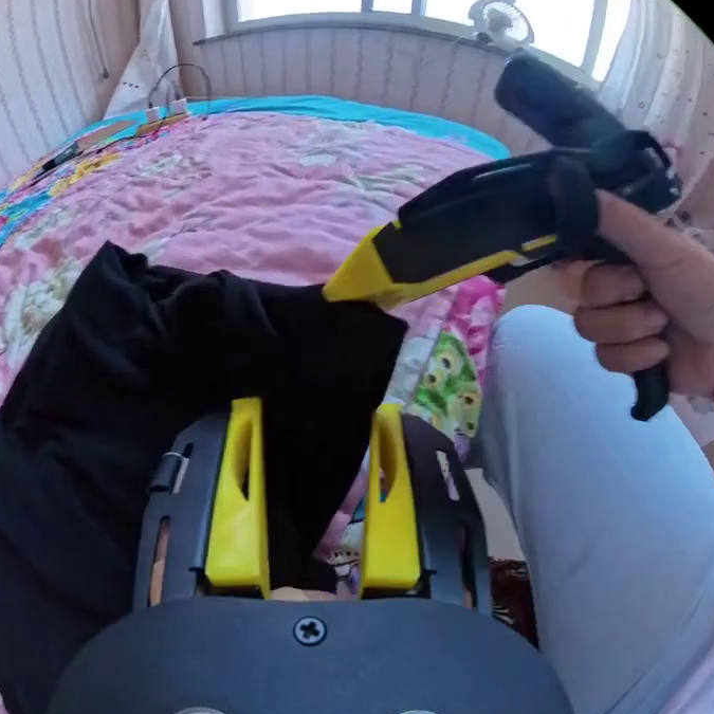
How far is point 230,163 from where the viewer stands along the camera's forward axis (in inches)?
24.51

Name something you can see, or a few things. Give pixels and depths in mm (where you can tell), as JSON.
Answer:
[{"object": "black shirt", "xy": [128, 408]}, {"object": "pink quilt", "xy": [255, 186], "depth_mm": 526}]

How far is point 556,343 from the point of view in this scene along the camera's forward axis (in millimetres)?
340

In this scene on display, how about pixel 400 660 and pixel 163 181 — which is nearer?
pixel 400 660

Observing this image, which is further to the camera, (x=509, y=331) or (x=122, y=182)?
(x=122, y=182)

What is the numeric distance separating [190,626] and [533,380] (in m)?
0.393

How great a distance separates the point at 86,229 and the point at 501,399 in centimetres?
85.8

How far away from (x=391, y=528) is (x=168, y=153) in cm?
108.7

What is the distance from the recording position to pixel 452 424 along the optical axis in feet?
1.152

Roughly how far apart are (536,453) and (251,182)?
26.65 inches

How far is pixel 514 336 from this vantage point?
0.390 metres

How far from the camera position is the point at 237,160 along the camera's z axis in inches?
25.10

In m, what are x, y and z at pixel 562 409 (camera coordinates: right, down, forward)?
(0.235, 0.052, 0.291)

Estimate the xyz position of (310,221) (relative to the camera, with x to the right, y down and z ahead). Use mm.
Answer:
(-70, -220, 453)

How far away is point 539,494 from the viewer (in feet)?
0.896

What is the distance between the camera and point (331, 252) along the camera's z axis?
0.409 m

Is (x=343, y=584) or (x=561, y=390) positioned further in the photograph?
(x=561, y=390)

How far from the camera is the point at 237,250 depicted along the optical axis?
0.401 metres
